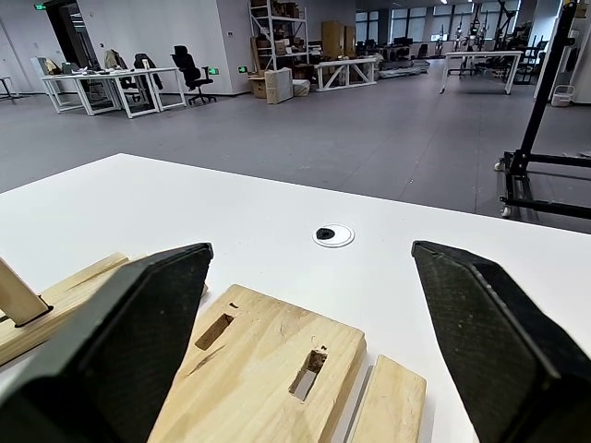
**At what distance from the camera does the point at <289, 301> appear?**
Measured from the camera, the point at <289, 301> is 0.290 m away.

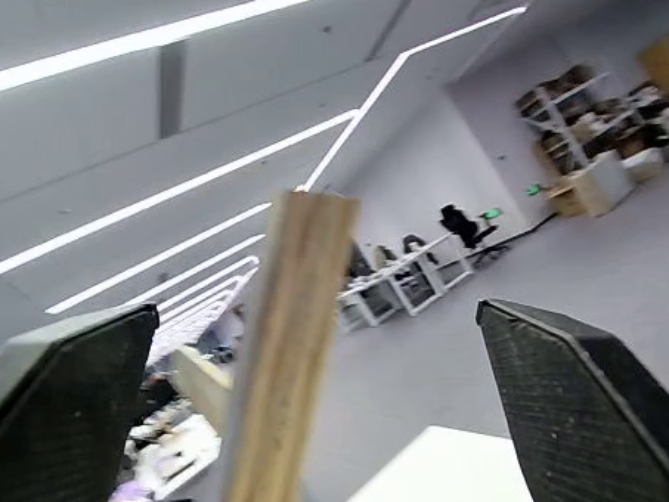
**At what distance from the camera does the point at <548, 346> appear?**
Measured from the camera, the point at <548, 346> is 0.074 m away.

